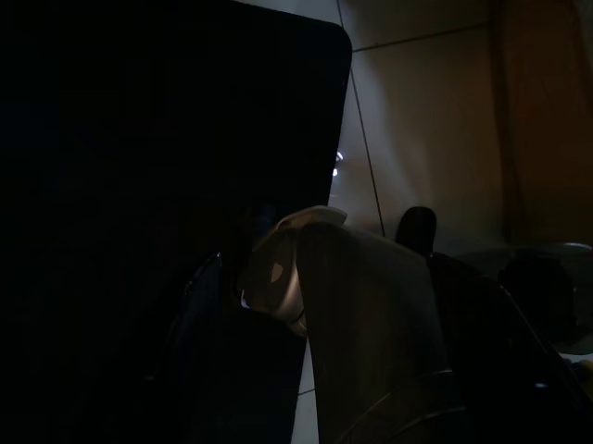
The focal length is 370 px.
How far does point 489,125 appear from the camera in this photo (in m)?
0.621

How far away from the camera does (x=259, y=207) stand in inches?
23.15

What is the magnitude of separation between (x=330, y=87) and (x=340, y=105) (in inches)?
1.31

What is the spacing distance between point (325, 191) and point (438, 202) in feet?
0.666

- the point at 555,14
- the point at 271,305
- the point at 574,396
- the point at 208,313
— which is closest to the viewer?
the point at 574,396

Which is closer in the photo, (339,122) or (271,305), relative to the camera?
(271,305)

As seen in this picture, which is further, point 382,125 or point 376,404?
point 382,125

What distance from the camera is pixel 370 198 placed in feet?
2.060

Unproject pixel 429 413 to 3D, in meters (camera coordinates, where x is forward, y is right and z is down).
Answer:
(0.091, 0.034, 0.047)

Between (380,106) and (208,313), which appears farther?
(380,106)

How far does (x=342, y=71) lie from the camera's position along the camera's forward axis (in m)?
0.597

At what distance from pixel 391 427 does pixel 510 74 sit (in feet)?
1.989

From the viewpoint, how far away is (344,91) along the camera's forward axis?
1.970 feet

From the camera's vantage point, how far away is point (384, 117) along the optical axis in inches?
24.41

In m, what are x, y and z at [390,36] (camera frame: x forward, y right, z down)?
(0.613, 0.161, -0.312)

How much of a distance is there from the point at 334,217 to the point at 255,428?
0.498m

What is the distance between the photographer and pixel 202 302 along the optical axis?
0.305 ft

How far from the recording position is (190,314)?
8.4 centimetres

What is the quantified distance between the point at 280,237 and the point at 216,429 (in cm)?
47.1

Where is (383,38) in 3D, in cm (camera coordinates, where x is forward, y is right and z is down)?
(61.2, 14.9, -30.9)

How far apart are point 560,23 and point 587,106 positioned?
0.105 m

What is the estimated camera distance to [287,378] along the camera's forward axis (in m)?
0.625

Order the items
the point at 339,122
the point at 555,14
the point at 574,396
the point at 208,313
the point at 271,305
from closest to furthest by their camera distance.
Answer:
the point at 574,396
the point at 208,313
the point at 271,305
the point at 555,14
the point at 339,122
